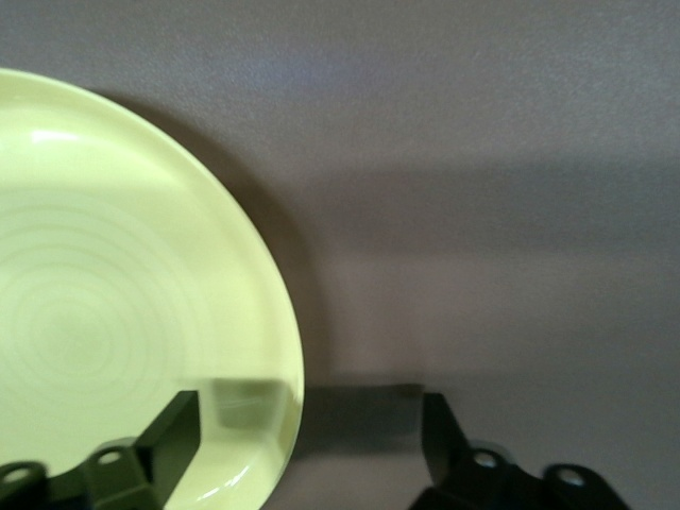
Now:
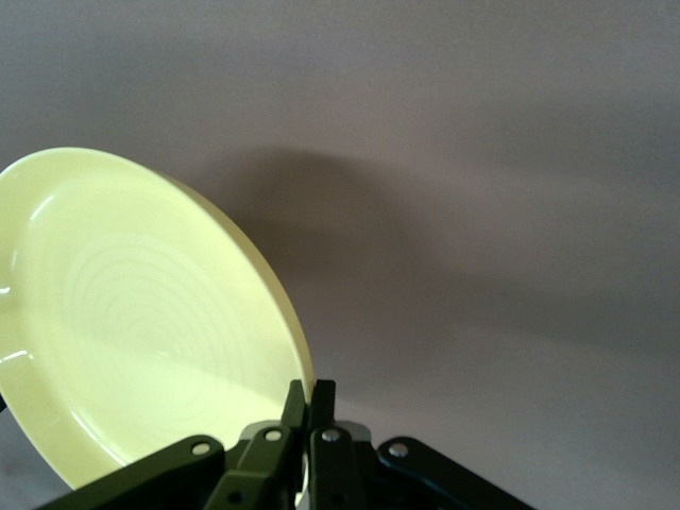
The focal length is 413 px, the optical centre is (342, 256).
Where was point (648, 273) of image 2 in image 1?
[532, 407]
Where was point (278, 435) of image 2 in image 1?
on the gripper
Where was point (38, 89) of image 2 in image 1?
out of view
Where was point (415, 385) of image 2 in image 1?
out of view
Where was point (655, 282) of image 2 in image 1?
[545, 417]
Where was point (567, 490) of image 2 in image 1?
out of view
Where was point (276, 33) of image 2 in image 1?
out of view
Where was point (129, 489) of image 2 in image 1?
on the gripper
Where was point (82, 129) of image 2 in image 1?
out of view
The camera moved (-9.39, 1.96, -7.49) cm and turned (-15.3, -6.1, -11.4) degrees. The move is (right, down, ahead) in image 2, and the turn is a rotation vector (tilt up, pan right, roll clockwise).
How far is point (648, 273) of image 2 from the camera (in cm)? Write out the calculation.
Match in image 1: (532, 407)
Lens distortion: small
Corrected for the turn = (532, 407) rotated by (15.3, 6.1, 11.4) degrees = (549, 333)
Parallax in x = 549 - 648 = -99 px
Pixels from centre = 549 - 342 = 207 px
Depth = (focal length * move right - pixels from centre * move ahead) / parallax = (413 * (-9.39) - 207 * (-7.49)) / (-99) = (-3878.07 - (-1550.43)) / (-99) = -2327.64 / (-99) = 23.5 cm
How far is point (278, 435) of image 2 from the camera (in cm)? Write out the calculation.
Match in image 1: it moves with the camera, so can't triangulate
Estimated depth ≈ 11.7 cm
